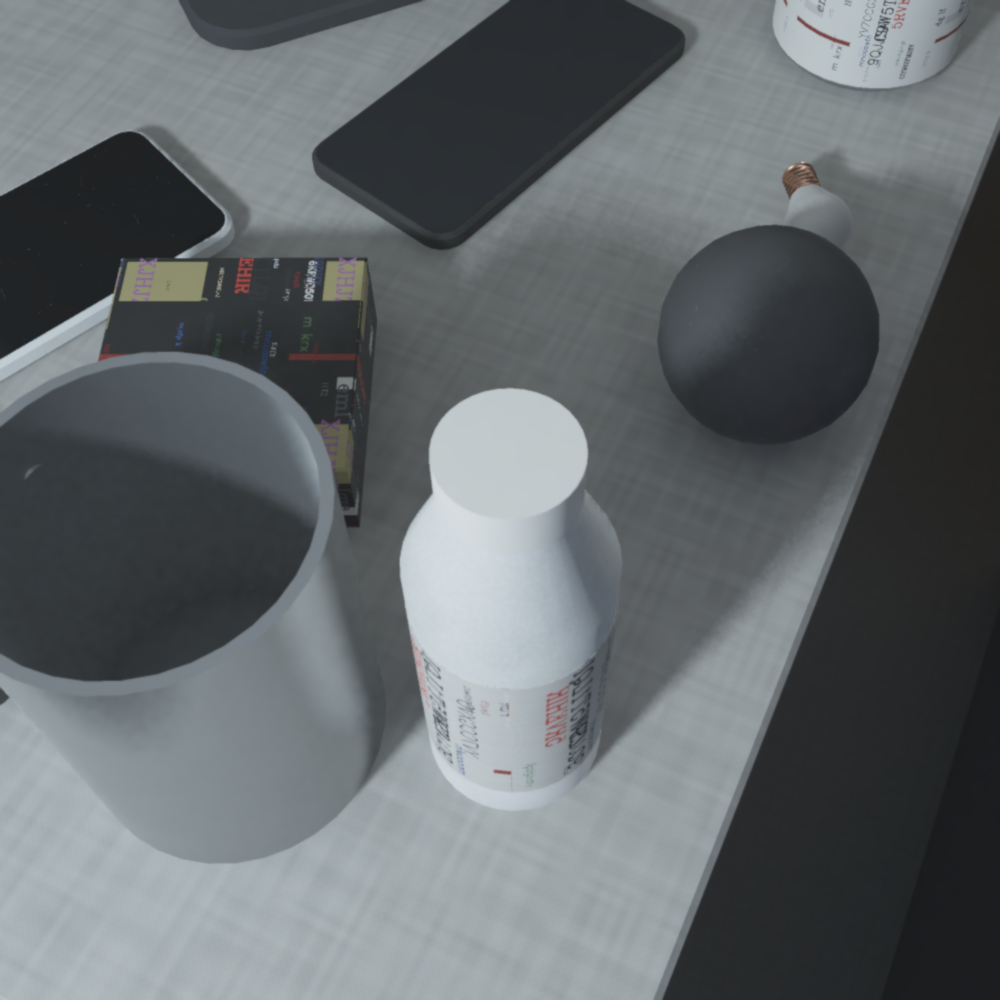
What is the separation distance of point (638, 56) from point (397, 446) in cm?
20.1

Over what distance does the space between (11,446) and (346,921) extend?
5.79 inches

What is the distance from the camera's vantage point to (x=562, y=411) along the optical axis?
240mm

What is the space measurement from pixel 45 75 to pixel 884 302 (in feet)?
1.124

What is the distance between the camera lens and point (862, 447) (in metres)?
0.399

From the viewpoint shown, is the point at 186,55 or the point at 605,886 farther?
the point at 186,55

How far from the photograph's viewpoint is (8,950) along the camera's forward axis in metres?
0.321

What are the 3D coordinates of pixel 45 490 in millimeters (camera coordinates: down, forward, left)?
(-2, 295, 108)

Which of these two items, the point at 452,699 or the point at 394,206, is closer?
the point at 452,699

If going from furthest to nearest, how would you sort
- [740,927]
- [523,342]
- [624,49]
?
[740,927] > [624,49] > [523,342]

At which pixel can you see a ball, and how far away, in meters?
(768, 334), 0.349 meters

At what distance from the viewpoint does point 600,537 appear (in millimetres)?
258

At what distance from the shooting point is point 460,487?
23.1 cm

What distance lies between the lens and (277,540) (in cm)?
34.2

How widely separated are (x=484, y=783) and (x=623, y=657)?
62 mm

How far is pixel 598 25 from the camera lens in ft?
1.647

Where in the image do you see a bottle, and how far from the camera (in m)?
(511,600), 0.248 m

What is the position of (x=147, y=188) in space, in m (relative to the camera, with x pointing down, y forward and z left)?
(-0.115, 0.457, 0.130)

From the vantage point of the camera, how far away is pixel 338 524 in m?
0.266
